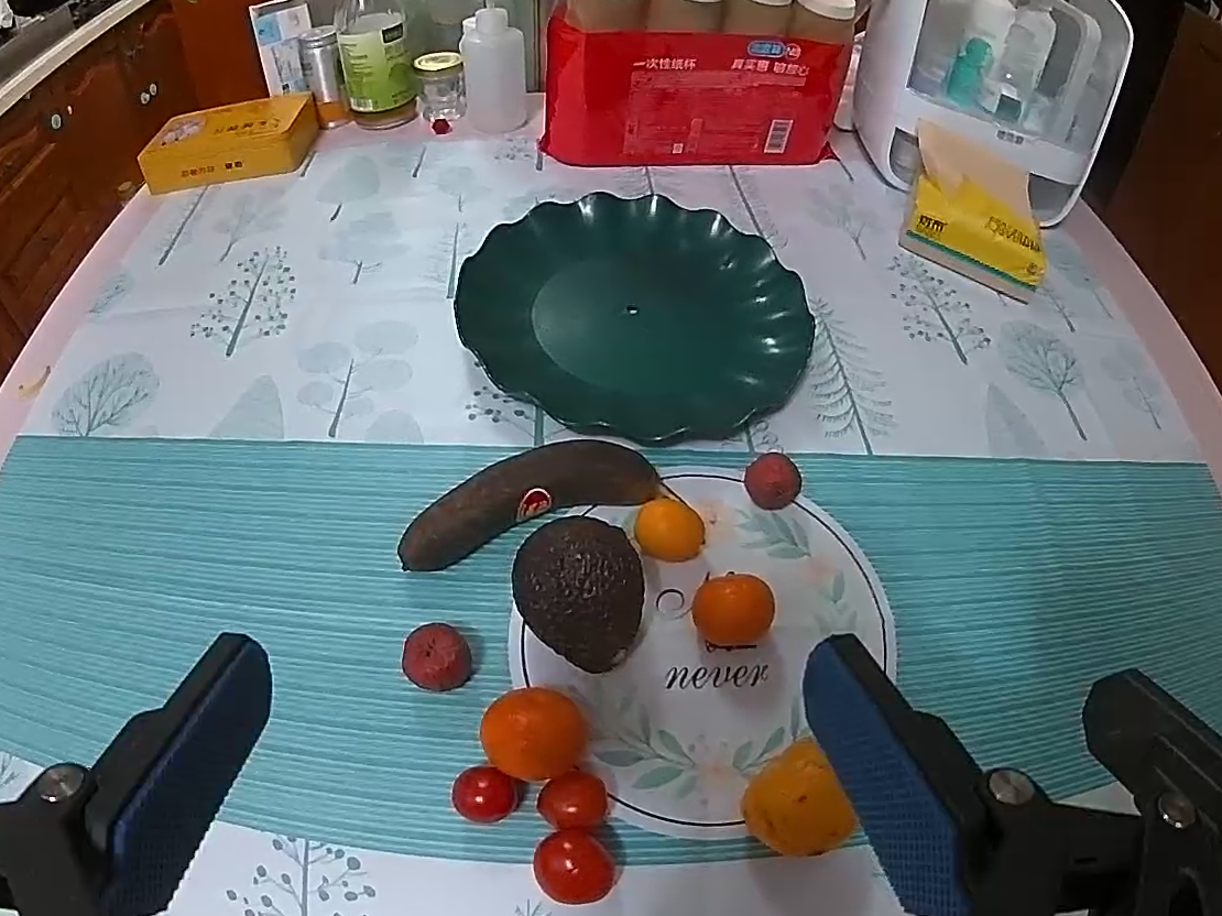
If this photo were mirrored left-to-right, would the yellow tissue pack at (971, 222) then appear to the right of the avocado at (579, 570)? Format: JSON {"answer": "no"}
Starting your eye at the yellow tissue pack in the image and moving it to the avocado, does your gaze move right or left? Format: JSON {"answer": "left"}
Suppose the image is mirrored top-to-bottom; is the yellow tissue pack then positioned lower in it than the avocado? Format: JSON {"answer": "yes"}
Does `assert z(the avocado) <= z(the yellow tissue pack)` pass, with z the distance along the camera's optical axis? Format: JSON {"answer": "yes"}
